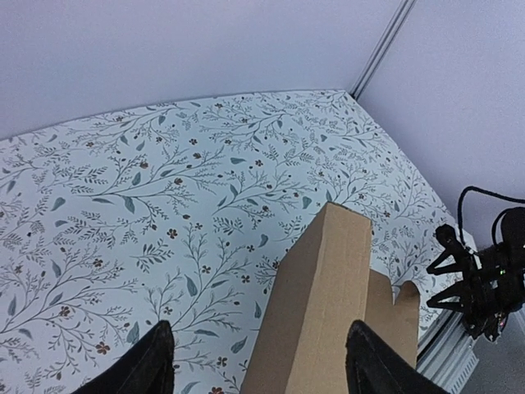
Question: Which way is the cardboard at pixel column 326, row 287, left or right of the gripper jaws?
Answer: Right

Question: Along the approach direction, how far must the gripper still advance to reach the cardboard at pixel column 326, row 287?
Answer: 4.9 inches

